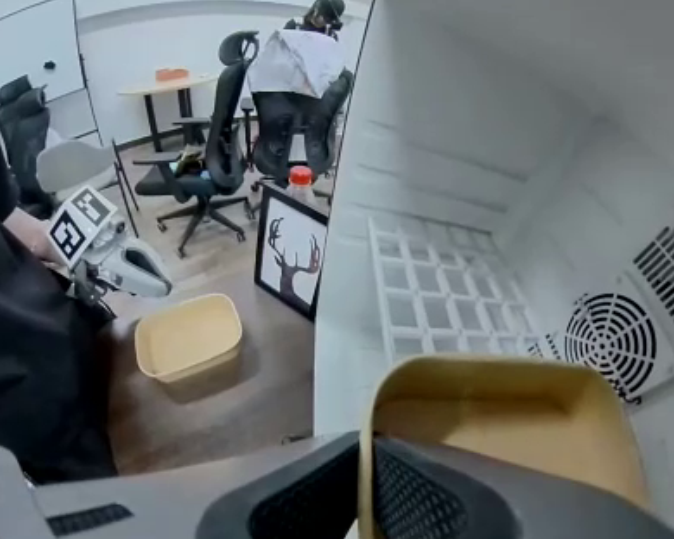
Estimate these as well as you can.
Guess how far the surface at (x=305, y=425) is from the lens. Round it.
35 cm

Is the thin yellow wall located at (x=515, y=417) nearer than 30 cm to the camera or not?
yes

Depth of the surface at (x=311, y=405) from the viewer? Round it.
37 cm

